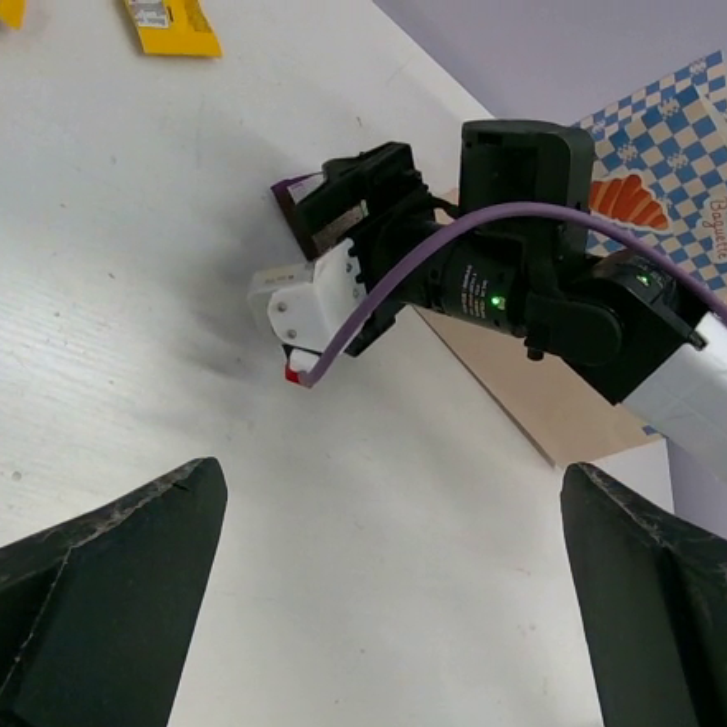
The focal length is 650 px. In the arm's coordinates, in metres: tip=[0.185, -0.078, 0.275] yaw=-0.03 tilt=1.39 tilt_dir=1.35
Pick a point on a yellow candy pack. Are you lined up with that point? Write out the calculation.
Yellow candy pack: at (182, 33)
Going straight down, the gripper lands at: (15, 584)
Offset right in the picture: about 0.010 m
Offset up in the picture: about 0.383 m
Picture right, in the arm's axes = (cos(yaw), sin(yaw)) = (cos(-0.03), sin(-0.03)) = (1.000, -0.030)
Picture up, in the arm's axes = (-sin(yaw), cos(yaw)) = (0.030, 1.000)
Move = offset right * picture right + offset up * picture up = 0.010 * (1.000, -0.030) + 0.383 * (0.030, 1.000) = (0.021, 0.383) m
New position = tip + move = (0.185, -0.078) + (0.021, 0.383) = (0.206, 0.305) m
Length of the move = sqrt(0.021^2 + 0.383^2) = 0.384 m
Lined up (within 0.02 m)? 0.384 >= 0.02, so no
